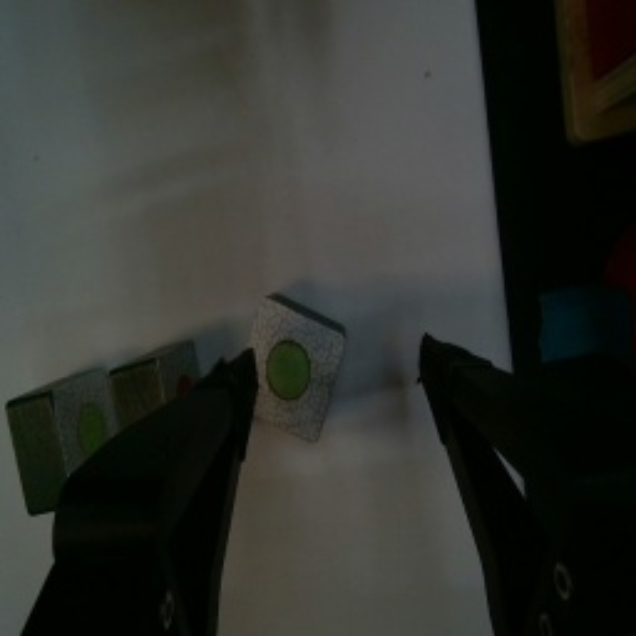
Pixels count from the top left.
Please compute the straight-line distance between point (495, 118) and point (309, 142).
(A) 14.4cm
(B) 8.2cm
B
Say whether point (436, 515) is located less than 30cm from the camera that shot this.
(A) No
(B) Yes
B
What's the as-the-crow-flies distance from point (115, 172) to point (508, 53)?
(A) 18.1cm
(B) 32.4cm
A
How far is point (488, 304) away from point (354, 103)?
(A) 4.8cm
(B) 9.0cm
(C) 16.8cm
B
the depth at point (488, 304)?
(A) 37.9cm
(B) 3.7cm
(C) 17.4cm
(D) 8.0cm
C
